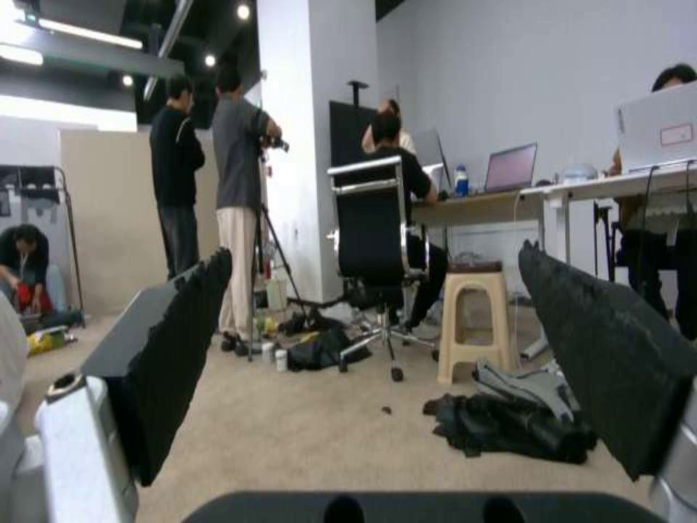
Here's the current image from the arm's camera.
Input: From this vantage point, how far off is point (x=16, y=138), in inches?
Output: 178.7 inches, roughly.
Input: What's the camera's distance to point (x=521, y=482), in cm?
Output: Somewhere near 111.6 centimetres.
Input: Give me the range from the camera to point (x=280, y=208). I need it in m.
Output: It's about 4.581 metres away.
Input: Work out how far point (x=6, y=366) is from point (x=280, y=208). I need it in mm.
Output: Approximately 3015 millimetres.
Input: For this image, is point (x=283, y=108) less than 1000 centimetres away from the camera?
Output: yes
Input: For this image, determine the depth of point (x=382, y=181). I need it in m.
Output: I'd estimate 2.026 metres.
